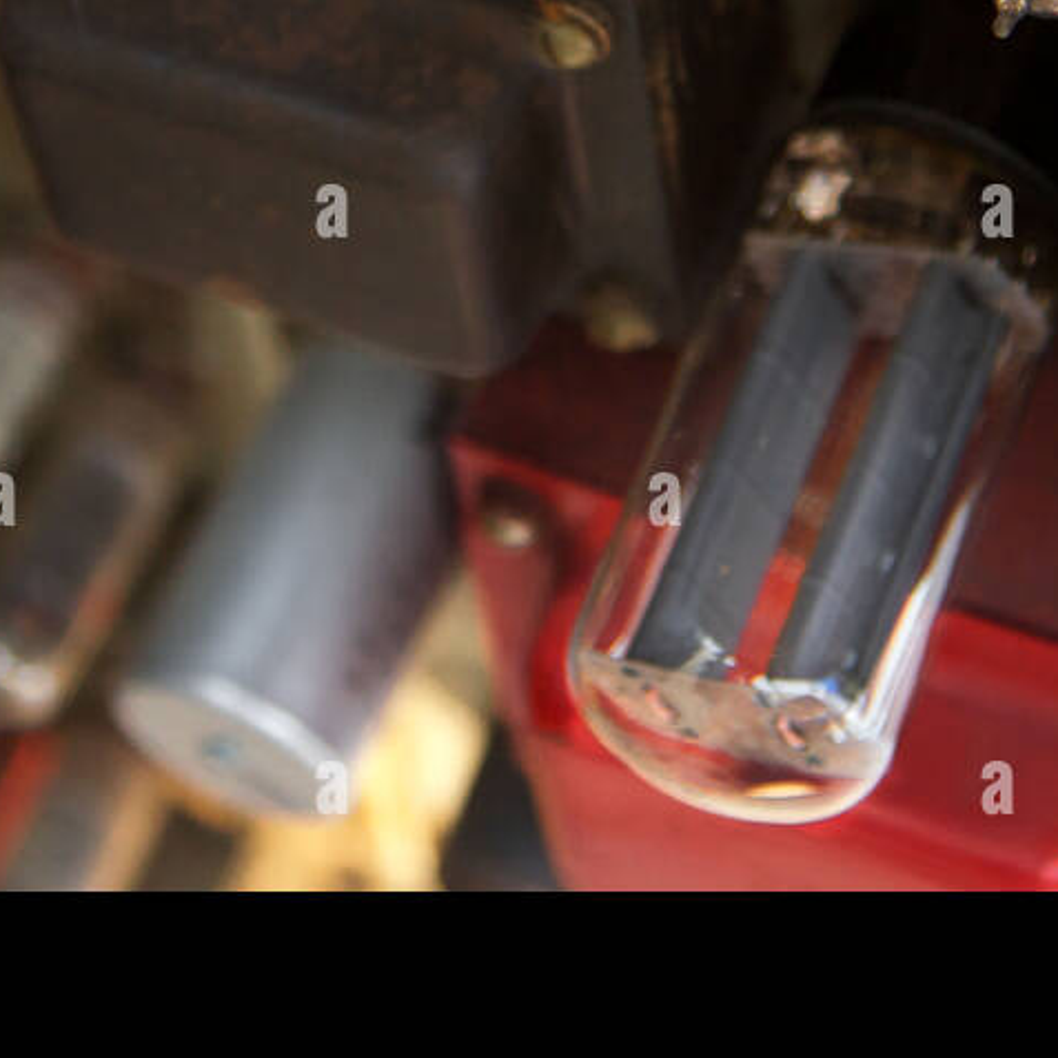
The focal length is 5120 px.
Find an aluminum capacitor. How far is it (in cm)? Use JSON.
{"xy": [296, 591], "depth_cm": 57.4}
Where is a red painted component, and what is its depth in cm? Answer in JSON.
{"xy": [985, 688], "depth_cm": 52.4}
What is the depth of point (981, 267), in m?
0.504
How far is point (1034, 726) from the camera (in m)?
0.522
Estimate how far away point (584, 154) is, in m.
0.513
